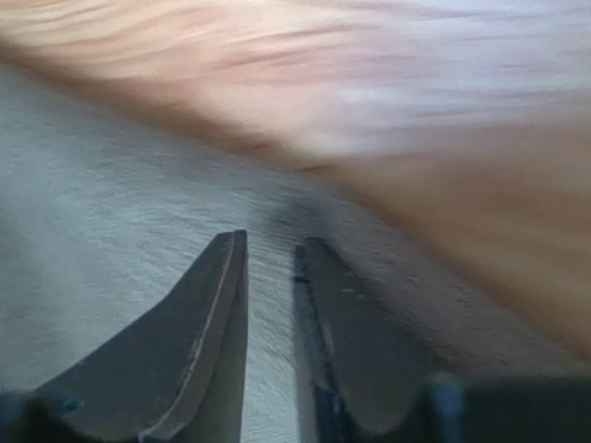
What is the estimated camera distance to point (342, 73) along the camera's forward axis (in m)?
0.135

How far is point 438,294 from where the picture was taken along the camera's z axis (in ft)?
0.457

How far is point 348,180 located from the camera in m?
0.145

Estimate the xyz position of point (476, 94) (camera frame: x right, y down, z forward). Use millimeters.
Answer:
(27, -19, 117)

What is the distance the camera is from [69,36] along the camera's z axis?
20.0 cm

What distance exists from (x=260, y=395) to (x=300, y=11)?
0.332 ft

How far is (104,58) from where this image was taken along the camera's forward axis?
19.1 centimetres

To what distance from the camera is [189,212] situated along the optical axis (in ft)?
0.623

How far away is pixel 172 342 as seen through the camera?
0.094 m

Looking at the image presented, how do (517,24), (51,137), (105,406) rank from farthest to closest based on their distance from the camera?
(51,137) > (517,24) > (105,406)

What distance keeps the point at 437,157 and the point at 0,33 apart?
15.9 centimetres

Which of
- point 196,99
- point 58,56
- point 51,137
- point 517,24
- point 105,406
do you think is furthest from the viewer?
point 51,137

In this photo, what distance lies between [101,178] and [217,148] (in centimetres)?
5.9

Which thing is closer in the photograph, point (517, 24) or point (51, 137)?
point (517, 24)

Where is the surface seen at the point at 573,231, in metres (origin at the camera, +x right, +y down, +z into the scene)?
(0.039, 0.001, 0.115)

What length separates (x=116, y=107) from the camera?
19.6 centimetres

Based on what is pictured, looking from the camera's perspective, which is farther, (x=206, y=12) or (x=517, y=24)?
(x=206, y=12)

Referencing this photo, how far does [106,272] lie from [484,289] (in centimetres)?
14.0

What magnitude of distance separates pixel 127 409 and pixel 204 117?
0.346ft

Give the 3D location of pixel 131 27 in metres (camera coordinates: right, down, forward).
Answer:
(-0.038, -0.044, 0.178)

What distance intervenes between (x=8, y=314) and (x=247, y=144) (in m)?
0.206

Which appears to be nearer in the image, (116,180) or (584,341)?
(584,341)

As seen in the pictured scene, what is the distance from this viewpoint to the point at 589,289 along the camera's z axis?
11.7cm
